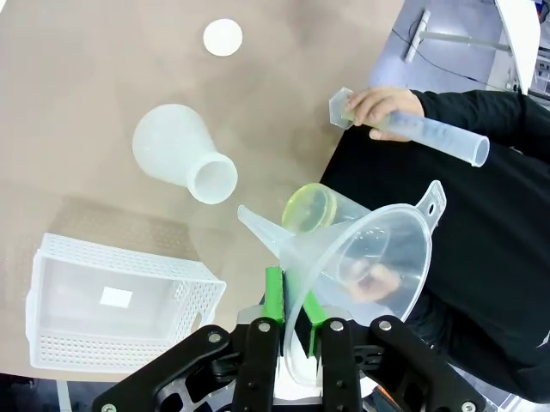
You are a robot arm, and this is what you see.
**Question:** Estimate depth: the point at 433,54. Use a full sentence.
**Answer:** The point at 433,54 has a depth from the camera of 191 centimetres.

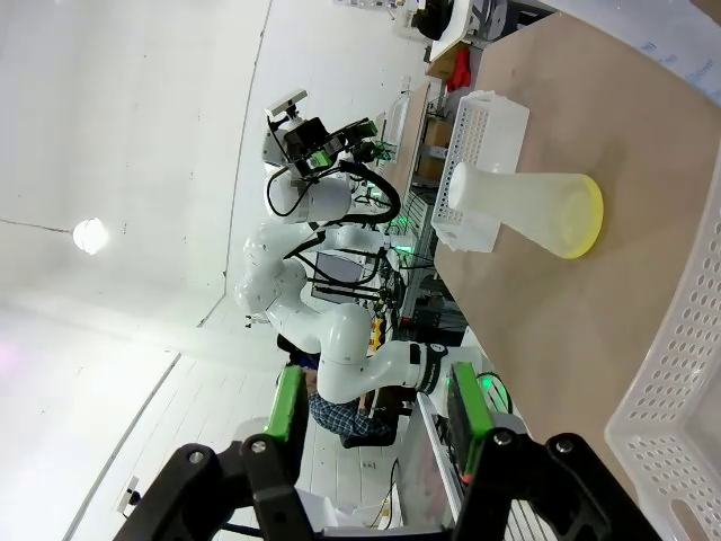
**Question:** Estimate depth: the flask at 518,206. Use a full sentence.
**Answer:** The flask at 518,206 has a depth from the camera of 40 centimetres.

